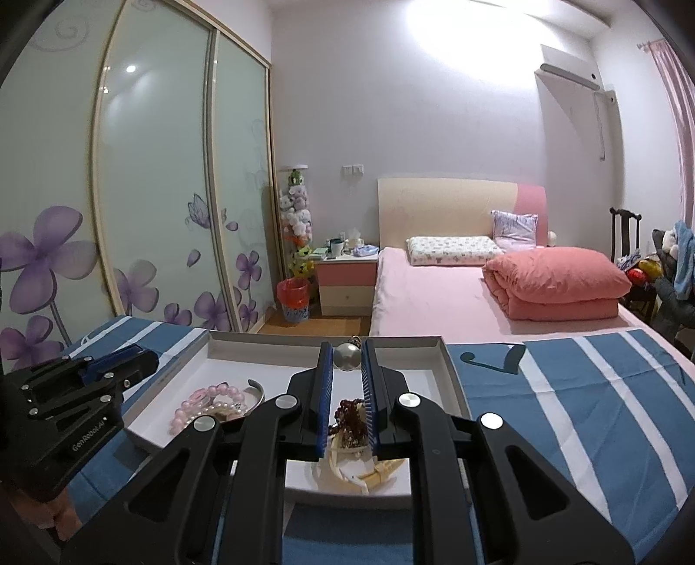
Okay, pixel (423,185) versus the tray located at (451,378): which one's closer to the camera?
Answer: the tray located at (451,378)
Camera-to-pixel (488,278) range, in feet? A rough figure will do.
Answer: 4 feet
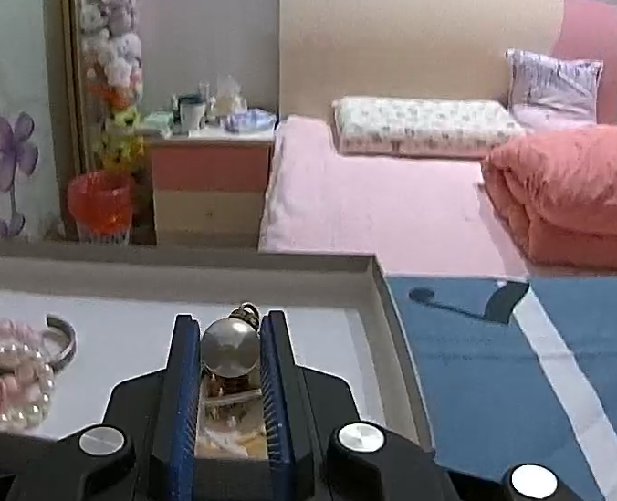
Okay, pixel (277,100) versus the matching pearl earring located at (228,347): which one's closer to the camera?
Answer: the matching pearl earring located at (228,347)
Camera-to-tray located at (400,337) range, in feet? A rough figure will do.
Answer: 1 foot
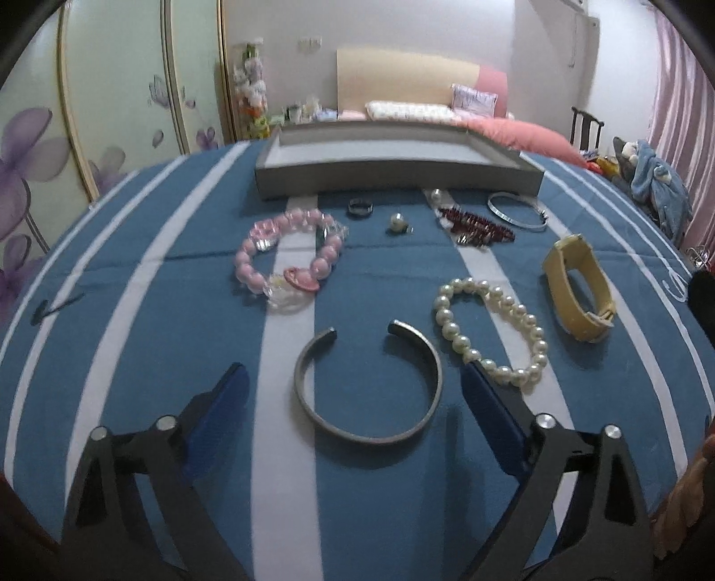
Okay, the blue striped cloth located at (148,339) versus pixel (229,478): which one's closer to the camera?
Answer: pixel (229,478)
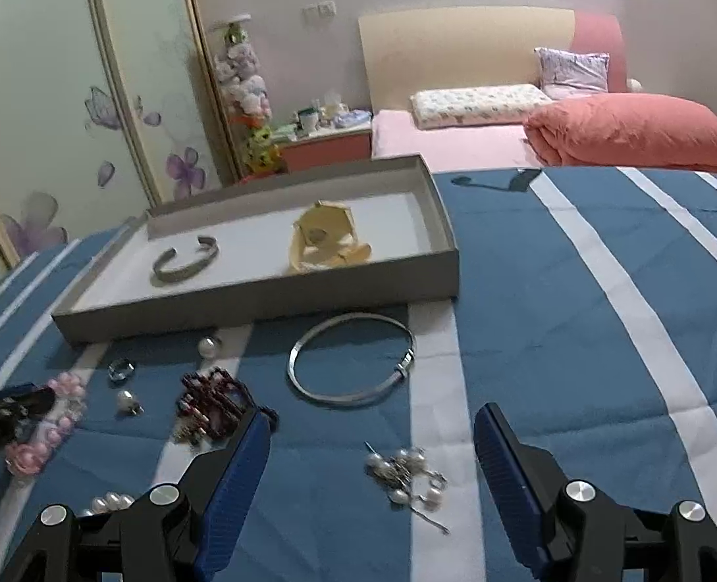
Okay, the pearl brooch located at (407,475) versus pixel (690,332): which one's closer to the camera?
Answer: the pearl brooch located at (407,475)
